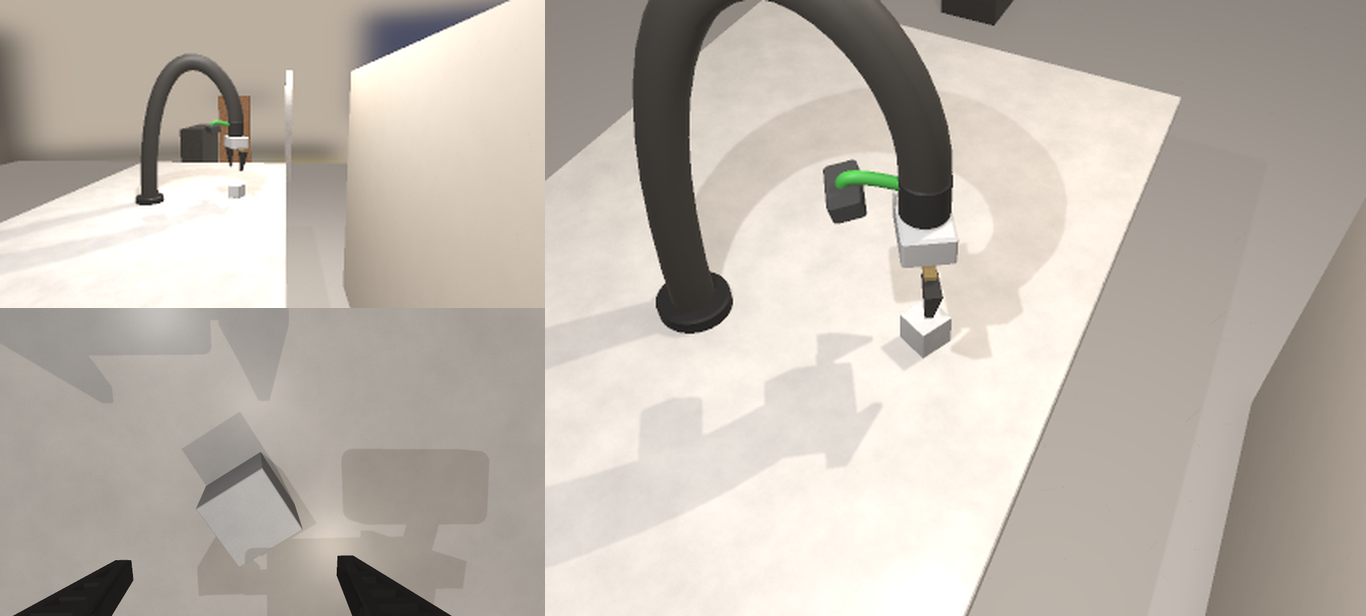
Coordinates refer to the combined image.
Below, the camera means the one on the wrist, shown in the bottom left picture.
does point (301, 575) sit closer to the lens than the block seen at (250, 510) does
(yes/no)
No

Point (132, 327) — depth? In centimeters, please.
21.1 centimeters

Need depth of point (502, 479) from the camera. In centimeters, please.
24.7 centimeters

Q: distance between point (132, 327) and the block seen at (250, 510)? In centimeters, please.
13.0 centimeters

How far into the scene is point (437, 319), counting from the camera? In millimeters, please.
219 millimeters

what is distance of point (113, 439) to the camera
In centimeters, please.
22.6 centimeters

